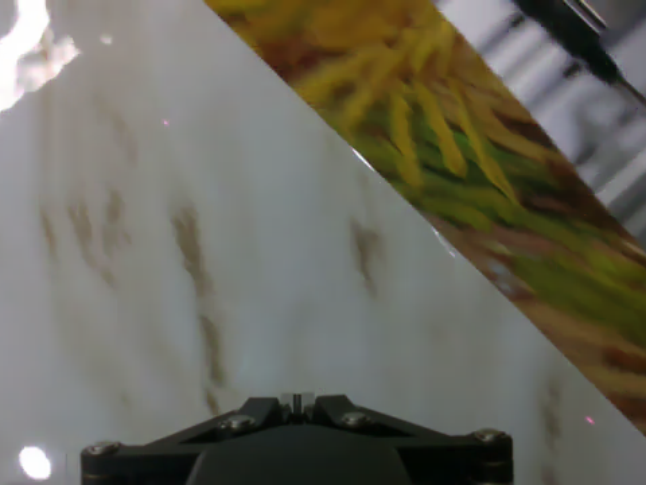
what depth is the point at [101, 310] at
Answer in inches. 13.0
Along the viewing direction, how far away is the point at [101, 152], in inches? 13.0
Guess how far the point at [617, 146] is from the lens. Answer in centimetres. 32.9
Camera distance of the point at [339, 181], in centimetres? 32.9
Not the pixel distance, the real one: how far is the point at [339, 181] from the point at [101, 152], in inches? 5.2
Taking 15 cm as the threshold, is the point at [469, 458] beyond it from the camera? Nope
